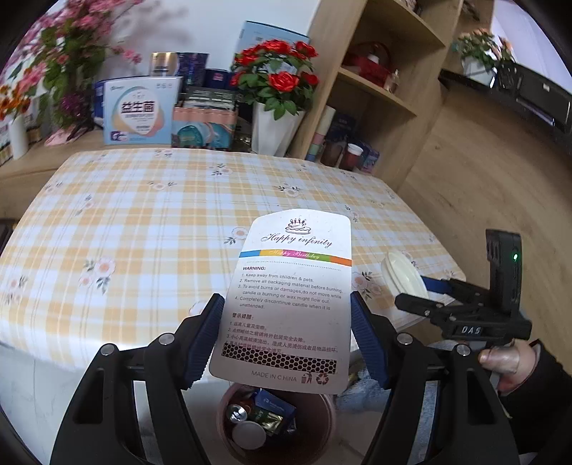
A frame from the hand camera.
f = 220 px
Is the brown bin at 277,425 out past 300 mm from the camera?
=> Yep
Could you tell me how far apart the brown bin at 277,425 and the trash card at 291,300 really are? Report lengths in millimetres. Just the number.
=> 584
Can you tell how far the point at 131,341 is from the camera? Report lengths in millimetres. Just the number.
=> 194
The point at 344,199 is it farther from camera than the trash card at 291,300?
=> Yep
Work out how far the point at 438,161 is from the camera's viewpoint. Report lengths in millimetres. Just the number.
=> 725
